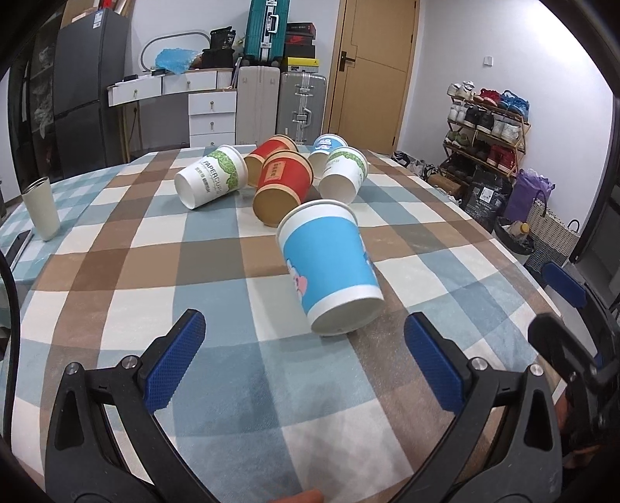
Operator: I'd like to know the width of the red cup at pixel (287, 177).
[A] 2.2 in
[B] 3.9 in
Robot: A
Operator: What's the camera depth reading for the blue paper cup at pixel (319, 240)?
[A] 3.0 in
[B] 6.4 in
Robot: B
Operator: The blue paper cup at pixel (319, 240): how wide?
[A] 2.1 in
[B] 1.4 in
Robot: A
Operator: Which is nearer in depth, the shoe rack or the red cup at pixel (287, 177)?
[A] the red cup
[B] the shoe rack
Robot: A
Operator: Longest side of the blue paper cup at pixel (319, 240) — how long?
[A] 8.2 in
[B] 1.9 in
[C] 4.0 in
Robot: C
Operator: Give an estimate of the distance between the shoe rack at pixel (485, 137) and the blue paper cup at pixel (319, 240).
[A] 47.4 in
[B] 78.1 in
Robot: B
